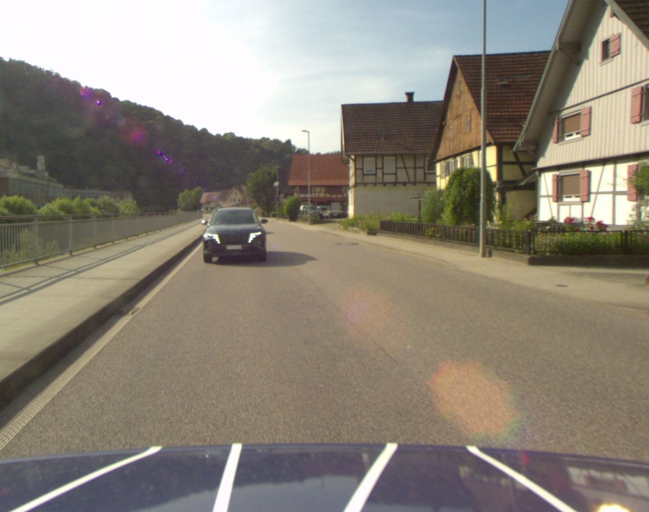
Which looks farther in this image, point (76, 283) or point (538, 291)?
point (538, 291)

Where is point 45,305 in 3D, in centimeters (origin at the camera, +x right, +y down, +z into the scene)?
(-438, 80, 654)

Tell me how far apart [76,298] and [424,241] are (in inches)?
508

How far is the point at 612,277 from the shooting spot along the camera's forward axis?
432 inches

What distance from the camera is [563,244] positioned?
11.9m

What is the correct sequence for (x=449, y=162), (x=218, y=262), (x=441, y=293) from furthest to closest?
(x=449, y=162) → (x=218, y=262) → (x=441, y=293)

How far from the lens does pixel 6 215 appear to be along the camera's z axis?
58.8m

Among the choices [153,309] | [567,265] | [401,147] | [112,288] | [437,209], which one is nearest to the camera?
[153,309]

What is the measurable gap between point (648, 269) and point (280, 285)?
8338 mm

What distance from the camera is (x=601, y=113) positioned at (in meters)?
18.1

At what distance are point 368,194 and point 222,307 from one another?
31505 millimetres

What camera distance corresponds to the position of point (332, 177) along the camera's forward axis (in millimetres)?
72290

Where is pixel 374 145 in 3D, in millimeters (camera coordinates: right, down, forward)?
(3639, -9063, 38049)

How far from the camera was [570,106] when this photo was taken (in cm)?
1992

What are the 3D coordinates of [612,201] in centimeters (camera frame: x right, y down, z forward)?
(953, -198, 1779)

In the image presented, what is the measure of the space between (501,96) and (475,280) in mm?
19267

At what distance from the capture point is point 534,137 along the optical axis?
868 inches

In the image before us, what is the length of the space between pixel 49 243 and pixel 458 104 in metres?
25.5

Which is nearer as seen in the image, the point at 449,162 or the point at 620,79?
the point at 620,79

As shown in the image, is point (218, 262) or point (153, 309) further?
point (218, 262)

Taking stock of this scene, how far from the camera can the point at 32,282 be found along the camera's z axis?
8.46m

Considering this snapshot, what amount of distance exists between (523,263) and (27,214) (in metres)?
72.2

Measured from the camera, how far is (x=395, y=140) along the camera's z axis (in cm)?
3839
